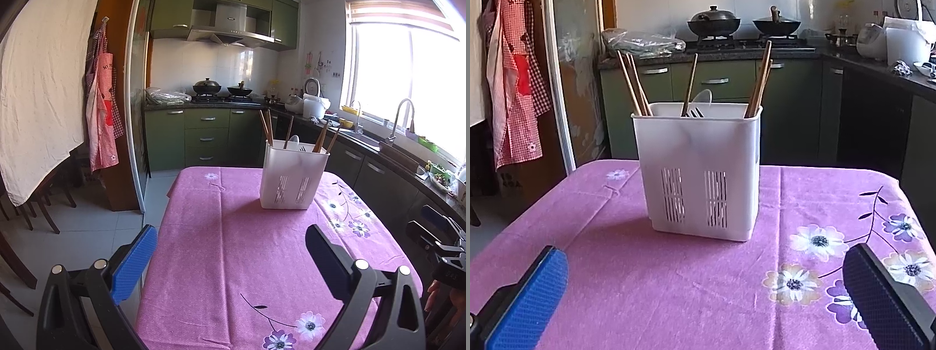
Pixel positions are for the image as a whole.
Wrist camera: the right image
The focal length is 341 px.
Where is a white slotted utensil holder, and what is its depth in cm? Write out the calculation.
Position in the image: (700, 168)
Edge pixels: (640, 169), (758, 172)
Size in the image = sqrt((758 - 640)**2 + (172 - 169)**2) = 118 px
Real size ~ 13.8 cm
Distance from the camera = focal length * real size / size in the image = 341 * 13.8 / 118 = 39.9 cm
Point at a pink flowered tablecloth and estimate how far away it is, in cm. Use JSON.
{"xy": [704, 344], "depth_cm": 26.7}
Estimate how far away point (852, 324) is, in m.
0.267
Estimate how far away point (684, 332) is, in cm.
28.0
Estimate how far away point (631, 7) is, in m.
2.145
